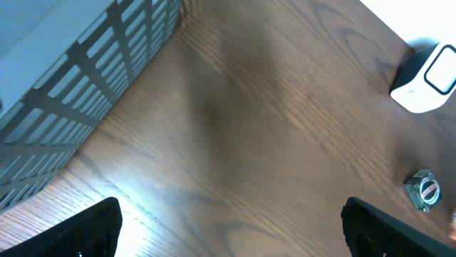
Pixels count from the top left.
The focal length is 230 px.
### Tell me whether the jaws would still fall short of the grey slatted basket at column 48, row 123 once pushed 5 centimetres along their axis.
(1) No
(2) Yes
2

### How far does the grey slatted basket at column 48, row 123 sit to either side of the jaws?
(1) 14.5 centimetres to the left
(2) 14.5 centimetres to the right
1

